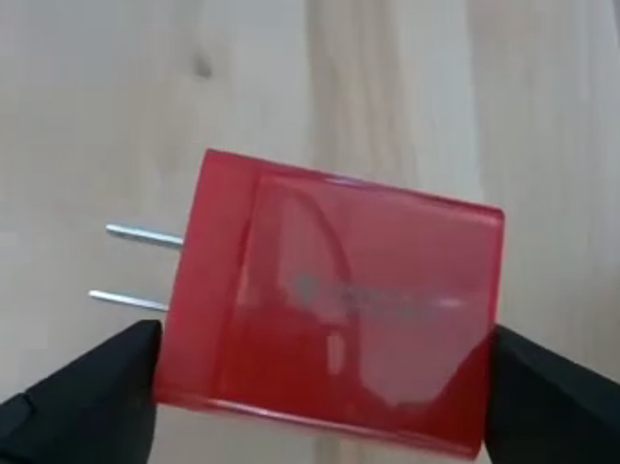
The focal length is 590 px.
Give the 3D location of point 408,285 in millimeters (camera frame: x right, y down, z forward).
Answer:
(16, 9, 102)

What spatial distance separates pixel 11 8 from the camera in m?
0.166

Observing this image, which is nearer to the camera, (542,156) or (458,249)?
(458,249)

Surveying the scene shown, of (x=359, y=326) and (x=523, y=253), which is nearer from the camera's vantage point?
(x=359, y=326)

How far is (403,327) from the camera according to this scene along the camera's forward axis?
0.100 metres

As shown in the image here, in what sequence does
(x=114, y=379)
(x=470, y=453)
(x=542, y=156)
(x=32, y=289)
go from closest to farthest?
(x=114, y=379) → (x=470, y=453) → (x=32, y=289) → (x=542, y=156)

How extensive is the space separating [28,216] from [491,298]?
0.115 m

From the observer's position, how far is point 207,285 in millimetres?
98

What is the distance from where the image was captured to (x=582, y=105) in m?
0.176

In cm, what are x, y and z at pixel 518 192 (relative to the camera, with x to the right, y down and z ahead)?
(5.6, -1.1, 16.6)

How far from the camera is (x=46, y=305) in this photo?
0.472ft

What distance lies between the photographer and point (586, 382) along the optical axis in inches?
3.25

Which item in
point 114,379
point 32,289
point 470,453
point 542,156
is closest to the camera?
point 114,379

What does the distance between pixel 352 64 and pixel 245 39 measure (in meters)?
0.031

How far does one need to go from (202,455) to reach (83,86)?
0.342ft

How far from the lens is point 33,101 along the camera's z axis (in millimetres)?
159

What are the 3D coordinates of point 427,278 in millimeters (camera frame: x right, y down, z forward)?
(20, 8, 103)

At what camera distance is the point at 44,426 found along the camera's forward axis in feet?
0.207

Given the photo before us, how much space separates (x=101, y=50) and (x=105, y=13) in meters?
0.012

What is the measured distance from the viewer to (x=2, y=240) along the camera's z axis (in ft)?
0.483

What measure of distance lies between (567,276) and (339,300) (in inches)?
3.45

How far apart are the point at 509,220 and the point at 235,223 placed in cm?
9.0
